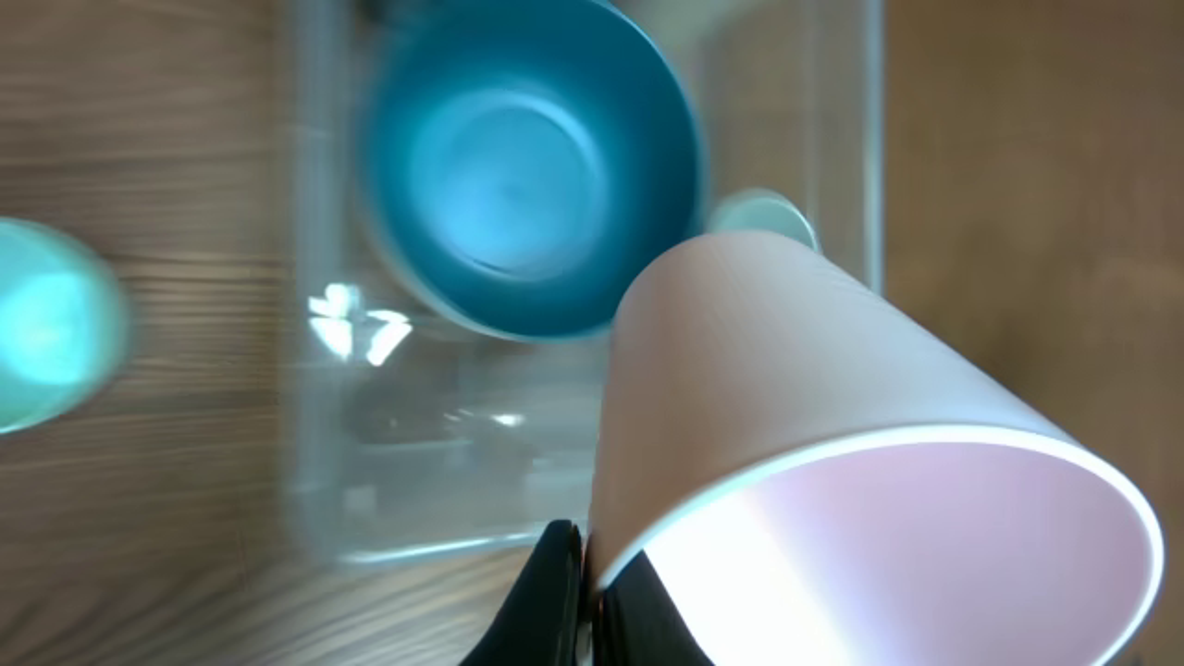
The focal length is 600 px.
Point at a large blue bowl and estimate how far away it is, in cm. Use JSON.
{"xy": [531, 148], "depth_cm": 34.2}
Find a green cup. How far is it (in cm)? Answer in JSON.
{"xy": [63, 306], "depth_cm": 28.1}
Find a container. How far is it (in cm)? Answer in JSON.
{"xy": [441, 417], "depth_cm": 35.3}
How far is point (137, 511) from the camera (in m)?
0.295
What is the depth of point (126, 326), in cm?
29.2
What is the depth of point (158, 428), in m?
0.298
